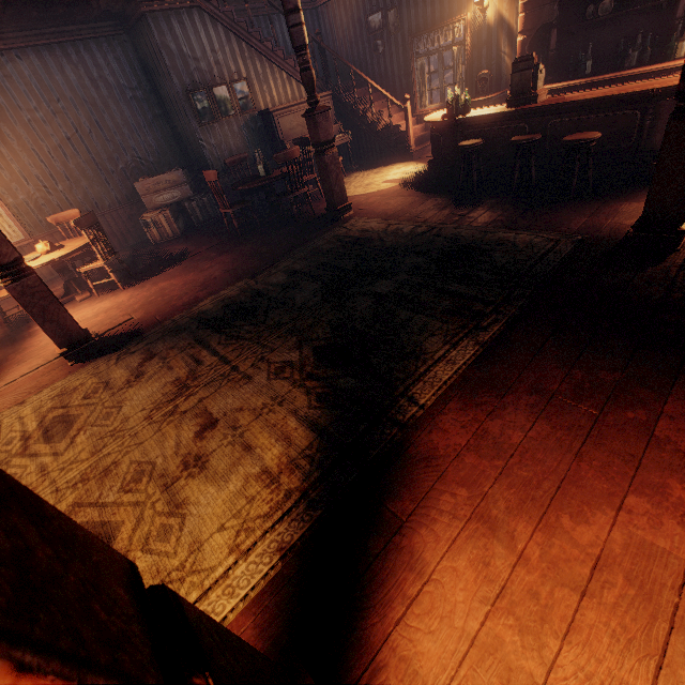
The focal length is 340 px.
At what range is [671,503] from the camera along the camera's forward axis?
5.14 ft

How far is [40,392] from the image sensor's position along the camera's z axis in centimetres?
367

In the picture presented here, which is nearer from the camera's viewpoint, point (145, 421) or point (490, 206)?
point (145, 421)

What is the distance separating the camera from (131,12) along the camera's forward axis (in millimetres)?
6555

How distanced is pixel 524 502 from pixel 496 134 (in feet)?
19.5

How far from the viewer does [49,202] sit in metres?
7.20

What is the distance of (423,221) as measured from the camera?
512 centimetres

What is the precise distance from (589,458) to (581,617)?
754 mm

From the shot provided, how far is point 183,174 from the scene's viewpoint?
7.59 meters

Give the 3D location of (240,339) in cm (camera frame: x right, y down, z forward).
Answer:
(-105, -3, 353)

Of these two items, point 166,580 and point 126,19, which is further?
point 126,19

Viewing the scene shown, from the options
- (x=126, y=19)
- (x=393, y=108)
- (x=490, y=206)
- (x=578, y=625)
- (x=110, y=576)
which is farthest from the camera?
(x=393, y=108)

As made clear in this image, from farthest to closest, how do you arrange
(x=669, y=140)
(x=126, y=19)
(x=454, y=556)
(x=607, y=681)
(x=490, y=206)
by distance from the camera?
(x=126, y=19) > (x=490, y=206) > (x=669, y=140) > (x=454, y=556) > (x=607, y=681)

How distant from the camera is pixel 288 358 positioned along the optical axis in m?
3.07

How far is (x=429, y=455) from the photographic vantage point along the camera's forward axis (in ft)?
6.69

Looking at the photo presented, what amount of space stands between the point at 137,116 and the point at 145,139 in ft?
1.51

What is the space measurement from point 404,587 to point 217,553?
99 centimetres

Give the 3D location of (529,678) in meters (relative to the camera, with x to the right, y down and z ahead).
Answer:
(0.68, 1.22, 1.24)

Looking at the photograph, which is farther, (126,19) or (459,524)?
(126,19)

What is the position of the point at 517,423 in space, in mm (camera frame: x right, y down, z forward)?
(1059, 489, 2072)

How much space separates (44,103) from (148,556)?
353 inches

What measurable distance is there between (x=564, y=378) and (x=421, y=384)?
923 millimetres

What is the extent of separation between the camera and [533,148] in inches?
191
